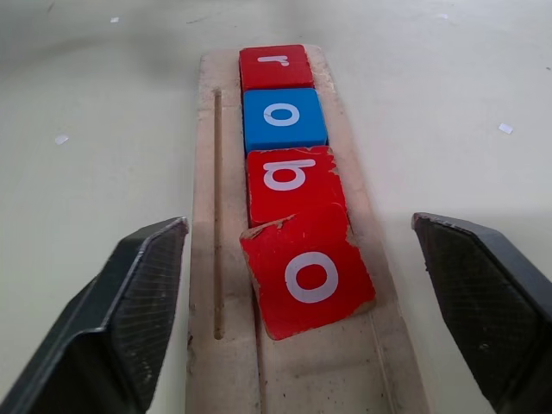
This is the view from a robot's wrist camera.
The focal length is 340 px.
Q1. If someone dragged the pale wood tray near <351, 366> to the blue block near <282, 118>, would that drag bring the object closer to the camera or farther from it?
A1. Farther.

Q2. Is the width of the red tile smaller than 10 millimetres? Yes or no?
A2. No.

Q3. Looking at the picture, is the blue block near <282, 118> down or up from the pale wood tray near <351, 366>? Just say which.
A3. Up.

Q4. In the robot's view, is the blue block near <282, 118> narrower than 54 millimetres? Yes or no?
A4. Yes.

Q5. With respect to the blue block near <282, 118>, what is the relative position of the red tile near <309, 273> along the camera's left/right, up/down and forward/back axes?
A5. 6 millimetres to the right, 53 millimetres down, 39 millimetres back.

